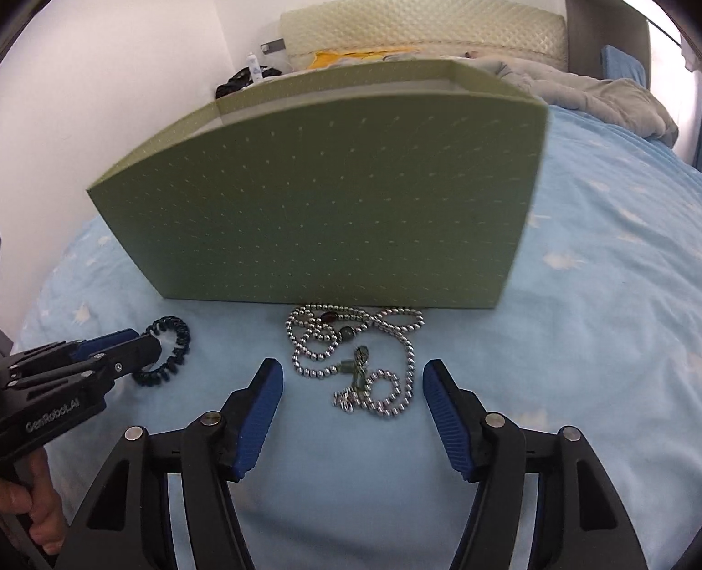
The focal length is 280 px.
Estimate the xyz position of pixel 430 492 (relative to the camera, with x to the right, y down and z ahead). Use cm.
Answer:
(3.0, 7.9, 8.2)

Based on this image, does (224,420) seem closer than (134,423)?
Yes

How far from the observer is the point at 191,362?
5.47 inches

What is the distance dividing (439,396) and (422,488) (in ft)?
0.126

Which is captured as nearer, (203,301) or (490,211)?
(490,211)

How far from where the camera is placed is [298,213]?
10.8cm

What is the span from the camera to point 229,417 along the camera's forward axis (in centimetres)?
7.5

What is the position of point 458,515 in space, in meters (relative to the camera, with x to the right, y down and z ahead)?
(0.041, 0.085, 0.072)

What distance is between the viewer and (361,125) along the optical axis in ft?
0.253

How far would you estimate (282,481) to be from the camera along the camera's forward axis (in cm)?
9.1

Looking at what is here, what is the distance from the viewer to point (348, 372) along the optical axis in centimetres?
12.6

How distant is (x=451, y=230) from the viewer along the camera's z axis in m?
0.104

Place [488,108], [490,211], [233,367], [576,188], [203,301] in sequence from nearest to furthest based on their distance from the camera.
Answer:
1. [488,108]
2. [490,211]
3. [233,367]
4. [203,301]
5. [576,188]

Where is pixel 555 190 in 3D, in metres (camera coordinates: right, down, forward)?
(0.192, -0.091, 0.200)

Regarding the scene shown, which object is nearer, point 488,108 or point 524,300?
point 488,108

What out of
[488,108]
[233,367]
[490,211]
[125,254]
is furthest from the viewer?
[125,254]

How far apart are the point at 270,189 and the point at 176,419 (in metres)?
0.123

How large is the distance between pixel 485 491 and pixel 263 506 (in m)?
0.086

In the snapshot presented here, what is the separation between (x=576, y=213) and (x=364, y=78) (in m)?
0.215

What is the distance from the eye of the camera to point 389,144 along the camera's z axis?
0.081 m

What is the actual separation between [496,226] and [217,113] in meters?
0.280

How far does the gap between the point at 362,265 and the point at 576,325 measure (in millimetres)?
125

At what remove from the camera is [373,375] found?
0.397ft
